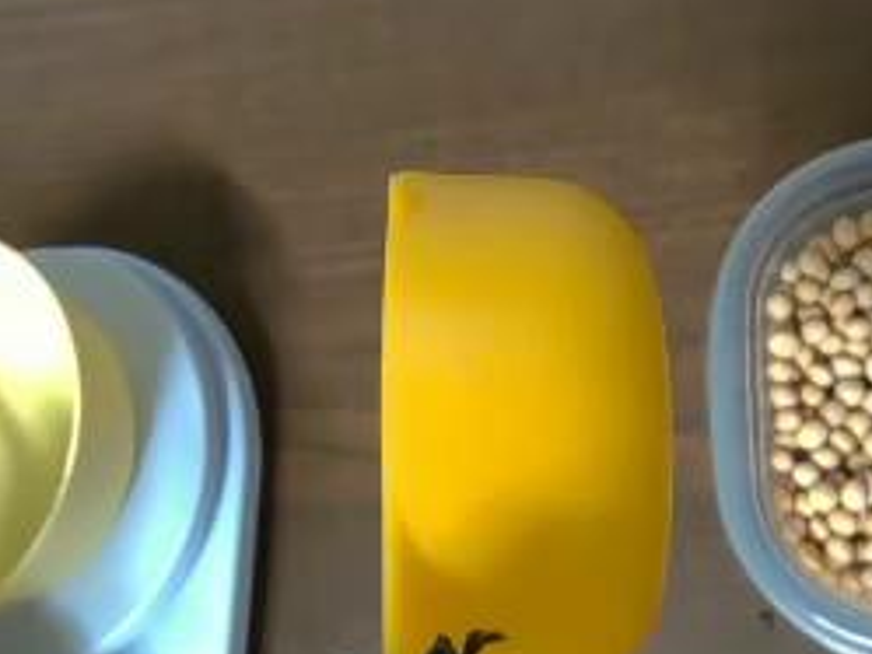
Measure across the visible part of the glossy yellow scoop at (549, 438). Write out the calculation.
True span ≈ 2.9 cm
Opposite edges: (383, 438), (670, 438)
Span in pixels = 670 - 383 = 287 px
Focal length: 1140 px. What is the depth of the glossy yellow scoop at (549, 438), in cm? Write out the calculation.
Depth = focal length × true span / span in pixels = 1140 × 2.9 / 287 = 11.5 cm
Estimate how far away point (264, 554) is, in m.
0.368
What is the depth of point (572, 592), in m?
0.107
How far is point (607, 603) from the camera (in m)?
0.108
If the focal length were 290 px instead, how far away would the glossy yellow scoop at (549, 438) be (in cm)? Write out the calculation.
Depth = focal length × true span / span in pixels = 290 × 2.9 / 287 = 2.9 cm
